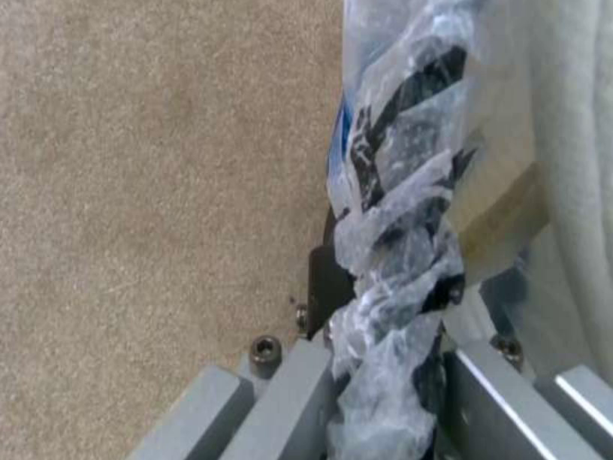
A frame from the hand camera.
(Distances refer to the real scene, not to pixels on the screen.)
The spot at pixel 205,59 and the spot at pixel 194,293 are 17.3 centimeters apart.
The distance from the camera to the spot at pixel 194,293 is 34.0 centimeters.
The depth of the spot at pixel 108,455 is 31.5 centimeters.
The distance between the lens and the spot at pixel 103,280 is 33.2 centimeters.
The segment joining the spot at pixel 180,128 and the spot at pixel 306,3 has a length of 16.4 centimeters.
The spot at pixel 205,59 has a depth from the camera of 36.9 centimeters.
